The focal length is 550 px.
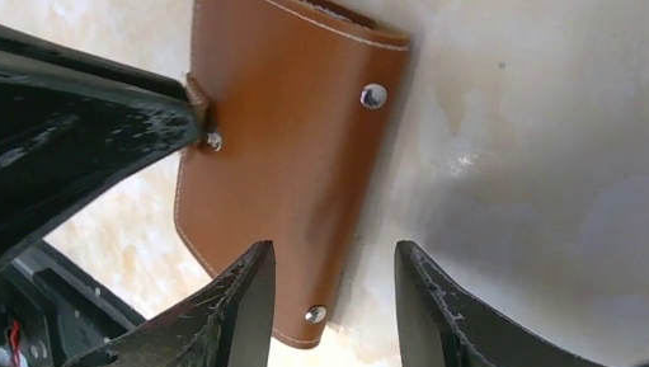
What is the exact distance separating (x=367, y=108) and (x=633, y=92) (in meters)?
0.062

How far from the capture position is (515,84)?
0.122 m

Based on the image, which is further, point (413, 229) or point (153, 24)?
point (153, 24)

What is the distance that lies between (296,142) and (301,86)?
0.016m

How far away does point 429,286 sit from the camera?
0.351ft

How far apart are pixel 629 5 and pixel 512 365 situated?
0.075 meters

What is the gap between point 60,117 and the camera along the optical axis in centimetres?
14.5

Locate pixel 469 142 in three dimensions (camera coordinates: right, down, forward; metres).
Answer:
(0.036, -0.010, 0.134)

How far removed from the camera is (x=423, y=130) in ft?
0.470

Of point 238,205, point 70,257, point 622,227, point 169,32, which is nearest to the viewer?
point 622,227

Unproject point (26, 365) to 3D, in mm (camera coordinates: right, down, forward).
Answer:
(-243, 148, 457)

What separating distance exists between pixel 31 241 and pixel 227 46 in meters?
0.078

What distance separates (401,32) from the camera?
0.464 ft

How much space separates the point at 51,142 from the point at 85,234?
0.205 metres

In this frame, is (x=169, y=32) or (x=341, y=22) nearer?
(x=341, y=22)

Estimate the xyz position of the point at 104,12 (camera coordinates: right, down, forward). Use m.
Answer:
(-0.101, -0.079, 0.257)

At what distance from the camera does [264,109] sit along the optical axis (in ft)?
0.534

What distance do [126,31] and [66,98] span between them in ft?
0.375

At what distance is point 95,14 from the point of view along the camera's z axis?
0.264 m

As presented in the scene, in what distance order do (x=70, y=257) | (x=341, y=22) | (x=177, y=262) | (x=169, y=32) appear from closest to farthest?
(x=341, y=22) → (x=169, y=32) → (x=177, y=262) → (x=70, y=257)

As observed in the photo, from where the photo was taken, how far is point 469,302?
0.099 m

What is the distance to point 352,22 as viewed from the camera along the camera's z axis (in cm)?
15.2

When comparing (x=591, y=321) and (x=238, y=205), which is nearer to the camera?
(x=591, y=321)
